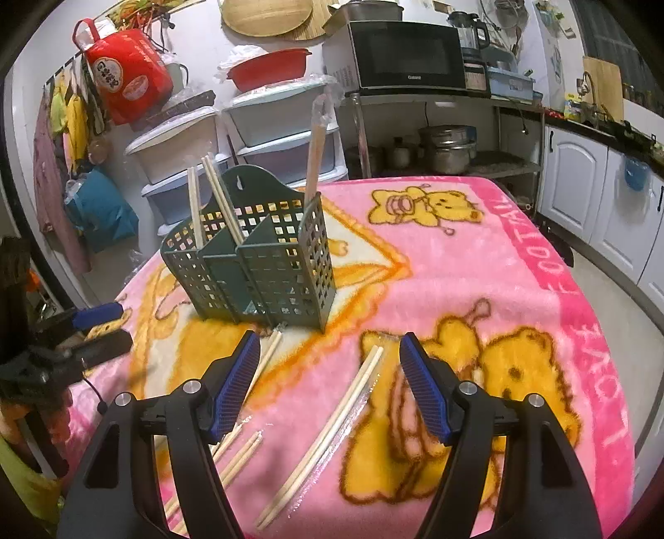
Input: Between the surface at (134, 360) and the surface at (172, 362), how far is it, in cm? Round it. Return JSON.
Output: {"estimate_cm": 8}
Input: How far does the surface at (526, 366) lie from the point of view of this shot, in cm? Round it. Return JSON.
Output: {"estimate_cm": 17}
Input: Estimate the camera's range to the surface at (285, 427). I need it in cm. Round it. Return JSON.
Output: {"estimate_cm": 18}
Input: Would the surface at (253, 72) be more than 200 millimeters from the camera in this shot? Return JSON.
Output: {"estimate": true}
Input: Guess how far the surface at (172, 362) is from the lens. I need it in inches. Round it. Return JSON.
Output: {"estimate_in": 10}
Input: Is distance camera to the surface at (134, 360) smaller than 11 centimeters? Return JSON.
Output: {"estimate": false}
